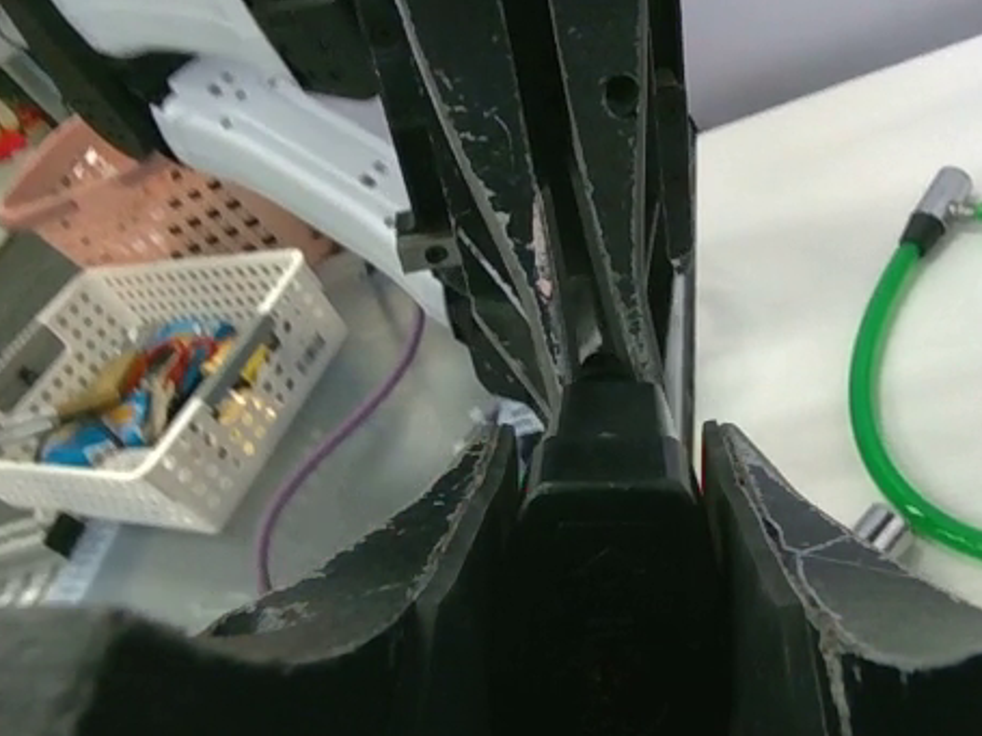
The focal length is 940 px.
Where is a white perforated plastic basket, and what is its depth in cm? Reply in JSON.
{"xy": [180, 493], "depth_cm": 60.8}
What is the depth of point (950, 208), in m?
0.527
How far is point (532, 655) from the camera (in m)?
0.108
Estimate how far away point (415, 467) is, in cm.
60.3
